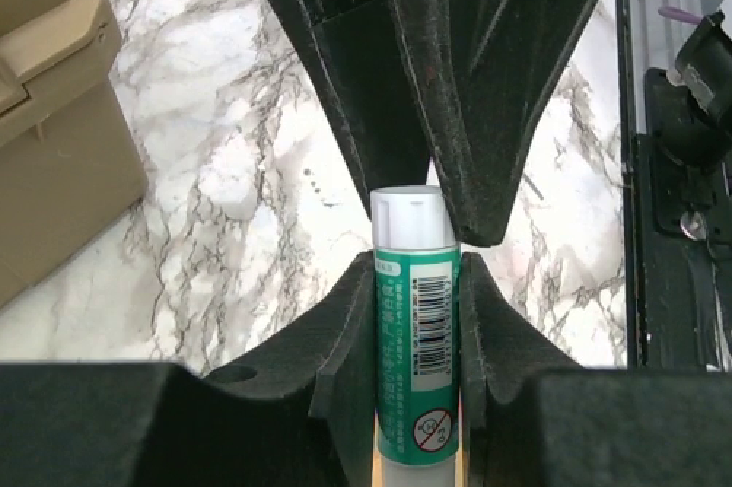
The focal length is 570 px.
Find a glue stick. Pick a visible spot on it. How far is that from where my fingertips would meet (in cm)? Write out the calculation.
Where the fingertips would meet: at (422, 267), depth ~ 14.9 cm
Glue stick: at (411, 231), depth ~ 11.9 cm
Ahead = object depth - fingertip depth = 11.9 - 14.9 = -3.0 cm
Right of the fingertips ~ -0.1 cm
Down from the fingertips ~ -1.1 cm
Total distance = sqrt(ahead**2 + right**2 + down**2) = sqrt((-3.0)**2 + (-0.1)**2 + (-1.1)**2) = 3.2 cm
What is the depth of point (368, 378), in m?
0.073
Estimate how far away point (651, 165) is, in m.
0.530
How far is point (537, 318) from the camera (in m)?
0.440
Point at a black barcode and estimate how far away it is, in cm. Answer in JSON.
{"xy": [432, 347], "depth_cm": 8.7}
